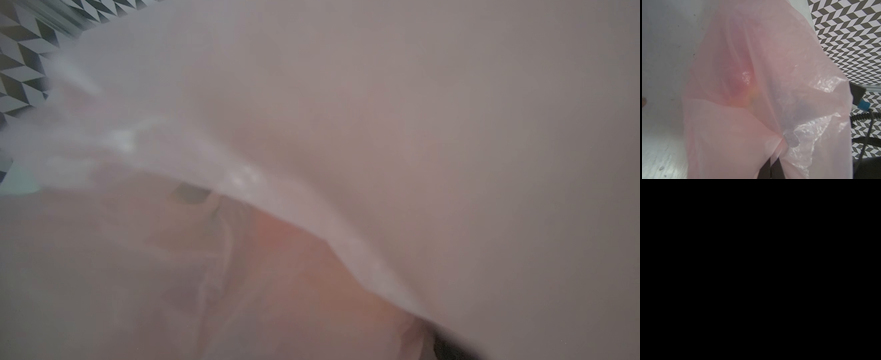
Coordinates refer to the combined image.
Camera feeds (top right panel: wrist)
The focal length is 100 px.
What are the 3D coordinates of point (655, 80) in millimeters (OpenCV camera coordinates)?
(-97, -7, 100)

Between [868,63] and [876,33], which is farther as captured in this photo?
[868,63]

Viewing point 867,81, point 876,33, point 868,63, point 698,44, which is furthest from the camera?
point 867,81

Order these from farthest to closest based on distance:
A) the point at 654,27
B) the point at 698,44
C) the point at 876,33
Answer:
the point at 876,33 > the point at 698,44 > the point at 654,27

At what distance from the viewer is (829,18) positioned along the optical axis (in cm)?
36.1

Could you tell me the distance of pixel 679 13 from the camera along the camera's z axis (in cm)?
11.0

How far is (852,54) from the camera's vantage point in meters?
0.46

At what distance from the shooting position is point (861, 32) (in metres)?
0.36

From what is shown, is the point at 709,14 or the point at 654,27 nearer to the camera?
the point at 654,27

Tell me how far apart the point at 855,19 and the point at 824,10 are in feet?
0.36

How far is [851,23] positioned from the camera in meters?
0.35

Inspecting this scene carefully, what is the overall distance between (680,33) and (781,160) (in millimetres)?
146

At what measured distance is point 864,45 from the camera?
401 mm

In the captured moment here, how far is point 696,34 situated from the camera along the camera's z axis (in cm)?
12.0

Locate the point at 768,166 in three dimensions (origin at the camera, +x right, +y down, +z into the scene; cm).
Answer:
(0.5, 5.1, 6.7)

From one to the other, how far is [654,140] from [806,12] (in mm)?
415

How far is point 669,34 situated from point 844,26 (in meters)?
0.50

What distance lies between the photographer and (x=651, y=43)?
0.322 feet

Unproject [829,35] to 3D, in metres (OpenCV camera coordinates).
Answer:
(0.283, -0.212, 0.416)

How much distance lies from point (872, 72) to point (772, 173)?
0.75 meters

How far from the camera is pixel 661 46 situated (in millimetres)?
102

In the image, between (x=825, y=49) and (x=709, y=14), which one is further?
(x=825, y=49)
